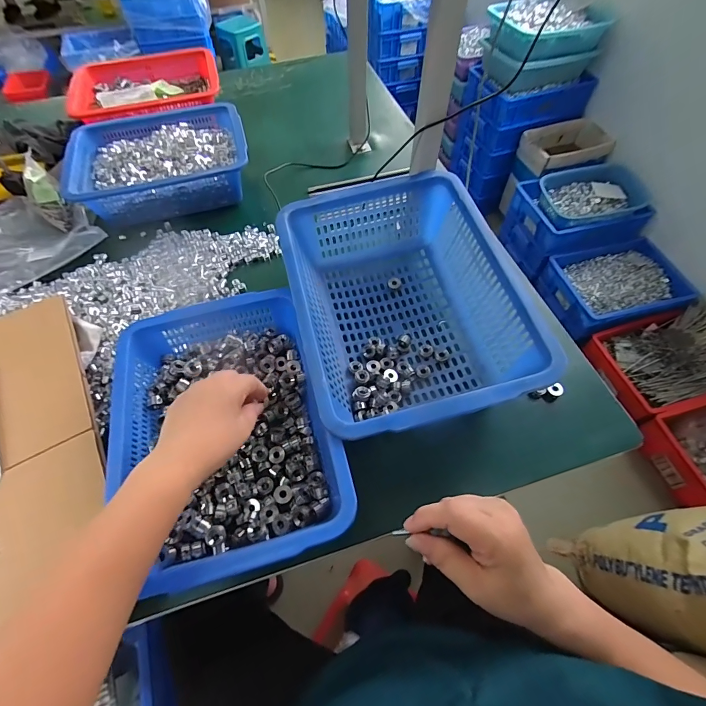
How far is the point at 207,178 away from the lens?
2.157 feet

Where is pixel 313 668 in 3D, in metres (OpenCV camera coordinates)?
(-0.059, 0.472, 0.550)

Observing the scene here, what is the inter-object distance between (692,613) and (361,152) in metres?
1.149

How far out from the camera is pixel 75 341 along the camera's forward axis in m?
0.514

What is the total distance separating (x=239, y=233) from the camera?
26.57 inches

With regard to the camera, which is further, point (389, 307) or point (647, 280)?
point (647, 280)

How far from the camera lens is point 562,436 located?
0.474 meters

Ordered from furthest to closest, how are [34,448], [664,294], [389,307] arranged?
[664,294]
[389,307]
[34,448]

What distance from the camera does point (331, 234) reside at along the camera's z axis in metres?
0.571

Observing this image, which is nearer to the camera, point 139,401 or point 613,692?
point 613,692

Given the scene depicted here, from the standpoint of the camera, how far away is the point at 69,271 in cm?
62.8

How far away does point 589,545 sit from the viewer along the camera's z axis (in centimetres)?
101.4

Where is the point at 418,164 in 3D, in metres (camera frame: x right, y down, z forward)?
(0.096, -0.279, 0.544)

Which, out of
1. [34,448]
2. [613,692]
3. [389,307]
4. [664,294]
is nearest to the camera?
[613,692]

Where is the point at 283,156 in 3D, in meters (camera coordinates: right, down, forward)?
(-0.157, -0.442, 0.828)

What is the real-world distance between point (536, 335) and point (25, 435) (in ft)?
1.953

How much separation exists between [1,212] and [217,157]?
417 millimetres

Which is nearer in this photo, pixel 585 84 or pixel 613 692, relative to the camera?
pixel 613 692

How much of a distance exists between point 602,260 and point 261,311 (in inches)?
59.89

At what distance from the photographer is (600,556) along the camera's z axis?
963mm

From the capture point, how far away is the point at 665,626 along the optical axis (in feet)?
2.570

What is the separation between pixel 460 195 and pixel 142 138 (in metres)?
0.632

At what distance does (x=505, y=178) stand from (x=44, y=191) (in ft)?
6.064
